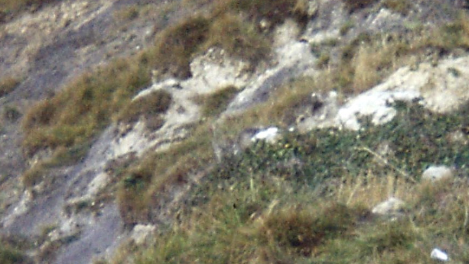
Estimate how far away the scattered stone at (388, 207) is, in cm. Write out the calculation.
Edge pixels: (374, 213), (401, 199)
Physical size ≈ 20.1 cm
Apparent size = √((401 − 374)² + (213 − 199)²) = 30 px
Focal length ≈ 1030 px
Depth = focal length × physical size ÷ apparent size = 1030 × 20.1 ÷ 30 = 690.1 cm
